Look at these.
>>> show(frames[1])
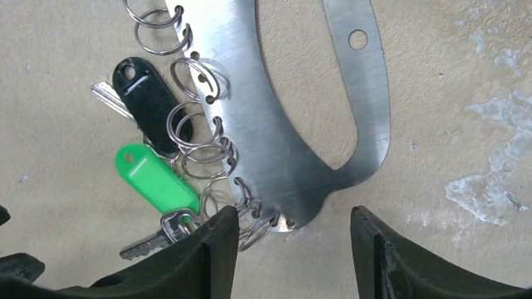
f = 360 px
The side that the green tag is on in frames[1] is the left.
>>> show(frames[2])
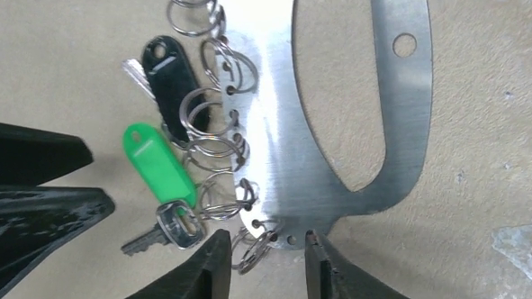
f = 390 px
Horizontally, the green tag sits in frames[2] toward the left.
